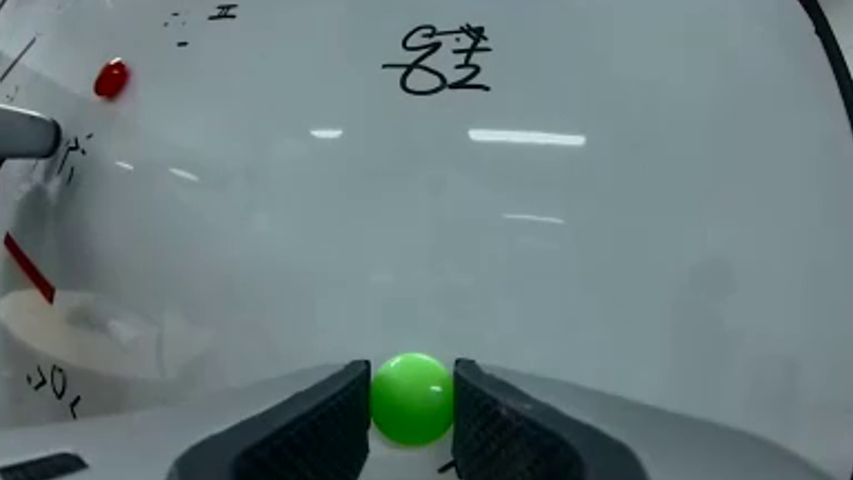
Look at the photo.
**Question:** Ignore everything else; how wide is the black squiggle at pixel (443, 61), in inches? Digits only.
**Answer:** 1.7

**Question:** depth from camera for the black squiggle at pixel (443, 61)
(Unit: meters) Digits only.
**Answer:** 0.152

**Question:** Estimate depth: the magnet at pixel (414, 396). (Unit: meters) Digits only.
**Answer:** 0.104

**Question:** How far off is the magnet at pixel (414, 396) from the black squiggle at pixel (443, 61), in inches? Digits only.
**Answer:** 5.5

